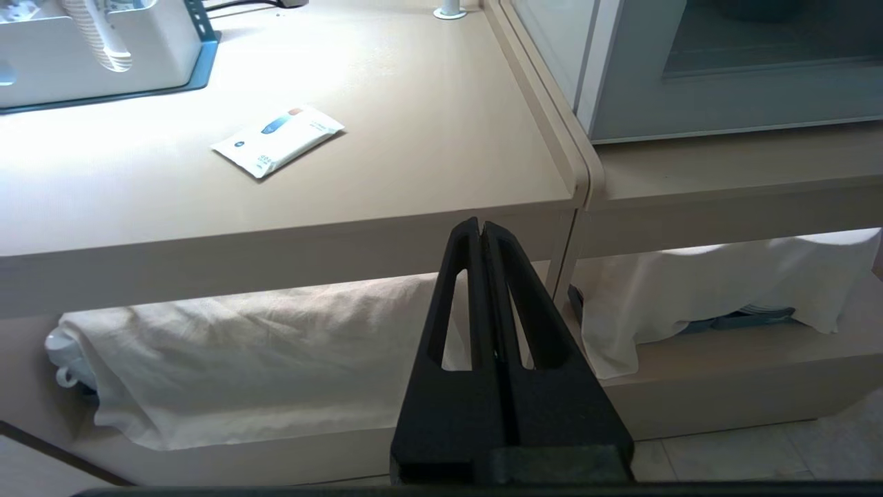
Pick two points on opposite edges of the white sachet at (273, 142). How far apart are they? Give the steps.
Physical span ≈ 12.0 cm
Endpoints: (235, 162), (326, 115)
Span in the image = √((326 − 235)² + (162 − 115)²) = 102 px
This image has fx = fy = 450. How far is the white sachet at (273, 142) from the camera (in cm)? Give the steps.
Distance from the camera = focal length × physical span ÷ span in the image = 450 × 12.0 ÷ 102 = 52.9 cm
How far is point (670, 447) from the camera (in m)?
1.138
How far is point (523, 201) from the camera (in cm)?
44.3
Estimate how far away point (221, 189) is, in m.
0.471
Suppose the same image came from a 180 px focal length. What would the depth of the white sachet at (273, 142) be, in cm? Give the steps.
Distance from the camera = focal length × physical span ÷ span in the image = 180 × 12.0 ÷ 102 = 21.2 cm
